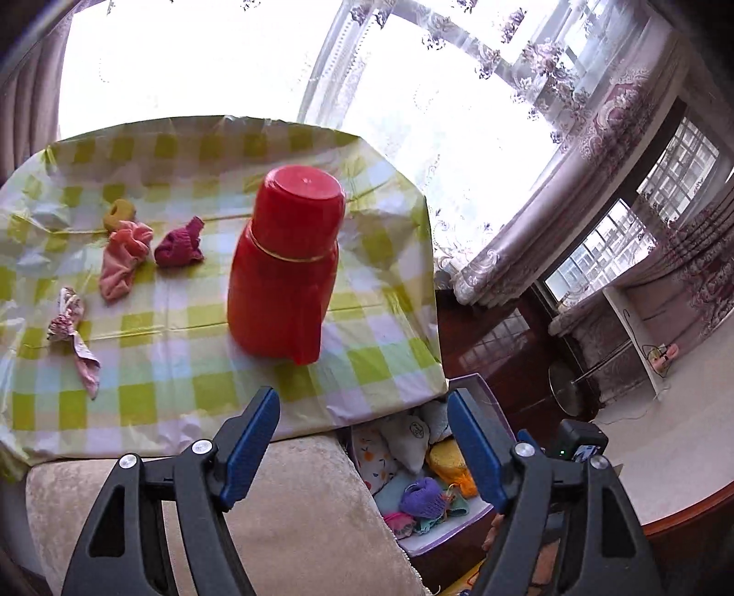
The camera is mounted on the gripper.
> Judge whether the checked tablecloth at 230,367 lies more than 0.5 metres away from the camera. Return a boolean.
False
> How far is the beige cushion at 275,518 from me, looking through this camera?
About 0.212 metres
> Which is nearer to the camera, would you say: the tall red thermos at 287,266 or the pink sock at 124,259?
The tall red thermos
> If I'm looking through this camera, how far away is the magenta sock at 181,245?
About 0.370 metres
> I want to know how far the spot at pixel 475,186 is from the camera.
About 1.002 metres
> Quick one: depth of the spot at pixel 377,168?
About 0.551 metres
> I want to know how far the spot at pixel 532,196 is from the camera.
About 1.009 metres
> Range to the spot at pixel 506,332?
About 1.688 metres
